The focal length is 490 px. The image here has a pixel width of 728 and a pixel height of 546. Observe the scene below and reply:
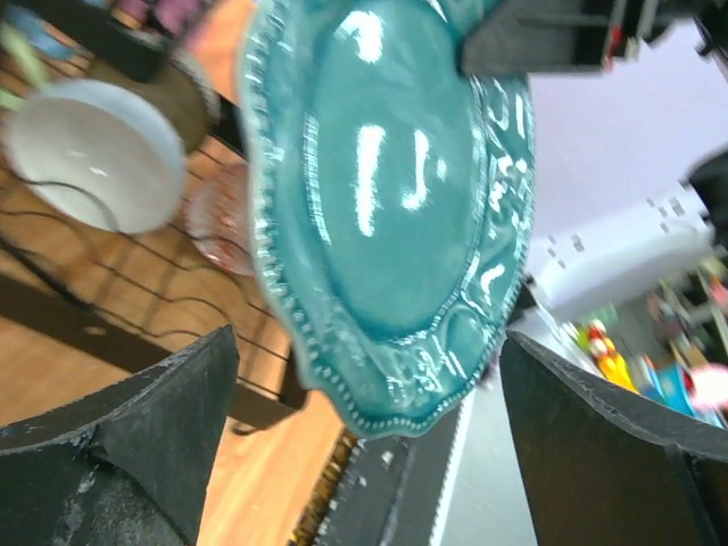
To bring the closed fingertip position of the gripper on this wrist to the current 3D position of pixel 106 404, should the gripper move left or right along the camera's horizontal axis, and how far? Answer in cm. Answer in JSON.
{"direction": "left", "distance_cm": 4.6}

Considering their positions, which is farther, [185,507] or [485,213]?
[485,213]

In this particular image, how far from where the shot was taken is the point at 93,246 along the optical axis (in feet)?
1.316

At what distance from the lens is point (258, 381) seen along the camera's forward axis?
1.400ft

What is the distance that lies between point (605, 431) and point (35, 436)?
0.087 meters

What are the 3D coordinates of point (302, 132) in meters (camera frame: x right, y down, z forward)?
(-0.019, -0.044, 0.155)

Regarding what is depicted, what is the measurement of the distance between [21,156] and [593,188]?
2.592 feet

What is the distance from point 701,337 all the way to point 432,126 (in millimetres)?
4817

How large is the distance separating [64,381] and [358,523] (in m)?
0.271

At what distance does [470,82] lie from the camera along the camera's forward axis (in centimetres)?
22.7

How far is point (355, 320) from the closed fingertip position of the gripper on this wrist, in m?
0.028

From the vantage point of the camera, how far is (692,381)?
335.4 cm

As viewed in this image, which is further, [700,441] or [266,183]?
[266,183]

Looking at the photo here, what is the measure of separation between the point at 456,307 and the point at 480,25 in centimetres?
12.7

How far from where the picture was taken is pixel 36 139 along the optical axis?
1.127 ft

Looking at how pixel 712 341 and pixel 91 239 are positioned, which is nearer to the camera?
pixel 91 239

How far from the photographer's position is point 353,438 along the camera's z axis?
490 mm

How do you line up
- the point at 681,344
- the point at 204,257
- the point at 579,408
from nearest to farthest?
1. the point at 579,408
2. the point at 204,257
3. the point at 681,344

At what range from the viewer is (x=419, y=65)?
203mm

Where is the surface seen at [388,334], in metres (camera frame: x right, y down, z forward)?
(0.010, 0.025, 0.197)

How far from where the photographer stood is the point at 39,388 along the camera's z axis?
328 millimetres

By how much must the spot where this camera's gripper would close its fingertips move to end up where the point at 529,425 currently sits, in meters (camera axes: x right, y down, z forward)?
(0.039, 0.018, -0.032)

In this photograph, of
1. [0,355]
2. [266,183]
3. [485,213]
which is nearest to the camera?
[266,183]

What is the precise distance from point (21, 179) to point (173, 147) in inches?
5.26

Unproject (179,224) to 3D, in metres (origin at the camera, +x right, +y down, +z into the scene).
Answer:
(-0.170, -0.044, 0.454)

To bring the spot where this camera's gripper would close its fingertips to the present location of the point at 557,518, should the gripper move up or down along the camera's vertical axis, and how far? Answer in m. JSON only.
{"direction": "down", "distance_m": 0.032}

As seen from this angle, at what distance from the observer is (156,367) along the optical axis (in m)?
0.104
